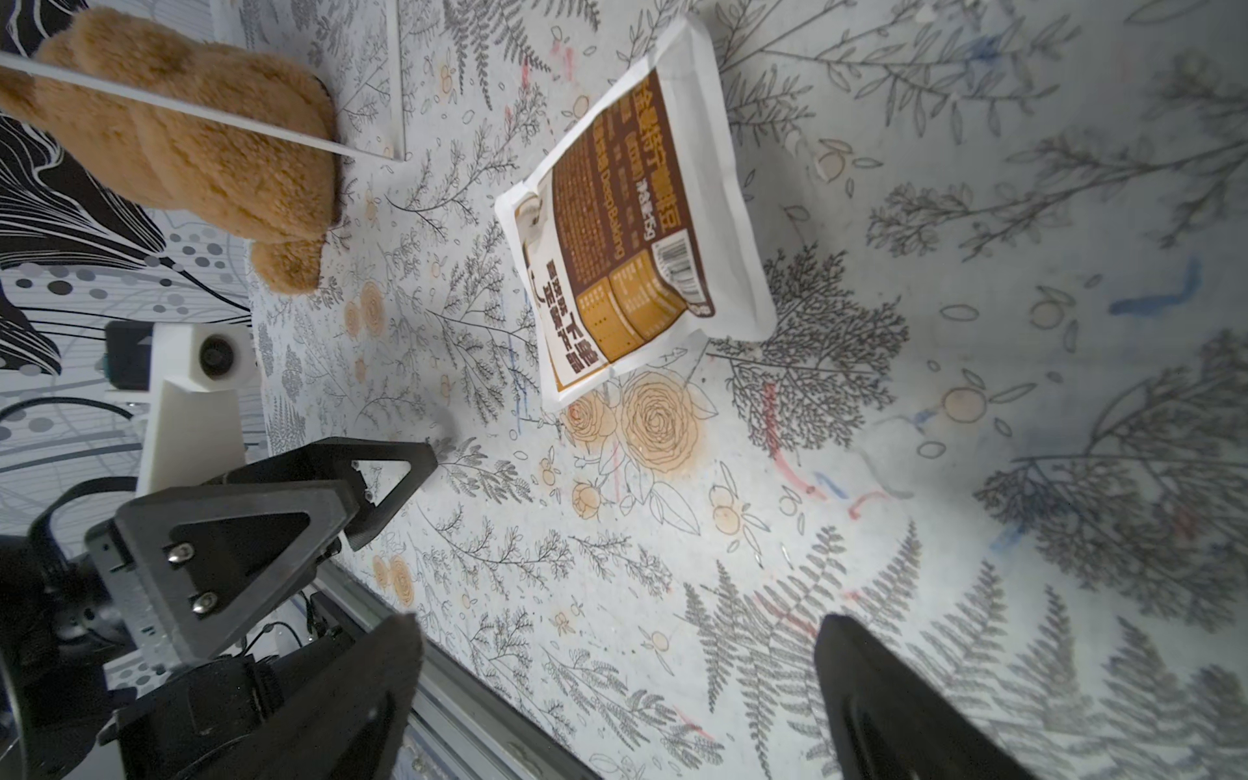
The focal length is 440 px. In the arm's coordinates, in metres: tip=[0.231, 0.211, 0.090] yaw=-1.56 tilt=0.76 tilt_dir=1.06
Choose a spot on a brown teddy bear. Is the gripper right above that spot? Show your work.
Brown teddy bear: at (253, 182)
Going straight down, the gripper lands at: (760, 524)
Error right in the picture ≈ -0.317 m
Error up in the picture ≈ 0.152 m
Picture right, in the arm's axes = (cos(yaw), sin(yaw)) = (cos(-1.56), sin(-1.56)) = (0.011, -1.000)
Picture up, in the arm's axes = (-sin(yaw), cos(yaw)) = (1.000, 0.011)
Move = error right * picture right + error up * picture up = -0.317 * (0.011, -1.000) + 0.152 * (1.000, 0.011) = (0.149, 0.319) m
New position = tip + move = (0.231, 0.211) + (0.149, 0.319) = (0.380, 0.530) m
Length of the move = sqrt(0.149^2 + 0.319^2) = 0.352 m
Lined up (within 0.02 m)? 0.352 >= 0.02, so no
